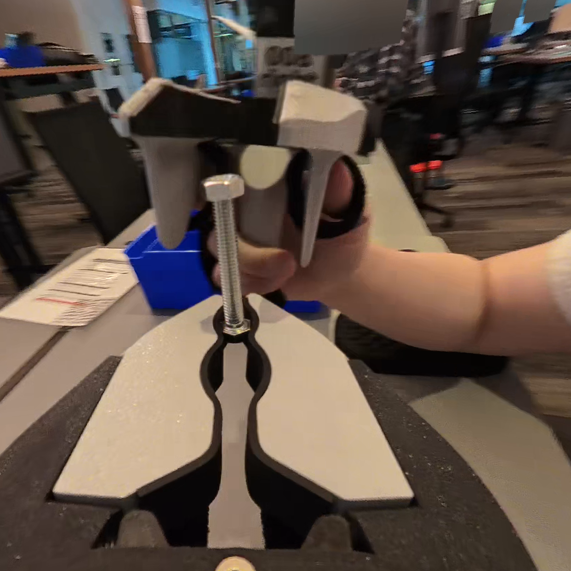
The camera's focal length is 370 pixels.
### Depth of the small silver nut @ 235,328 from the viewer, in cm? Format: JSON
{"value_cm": 11}

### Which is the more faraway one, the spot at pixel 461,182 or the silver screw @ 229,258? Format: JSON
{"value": "spot at pixel 461,182"}

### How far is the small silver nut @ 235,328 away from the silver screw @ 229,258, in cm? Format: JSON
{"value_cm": 2}

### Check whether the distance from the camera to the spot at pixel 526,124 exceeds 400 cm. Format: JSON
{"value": true}

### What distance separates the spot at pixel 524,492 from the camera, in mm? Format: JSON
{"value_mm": 298}

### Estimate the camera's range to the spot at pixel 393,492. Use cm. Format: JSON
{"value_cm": 6}

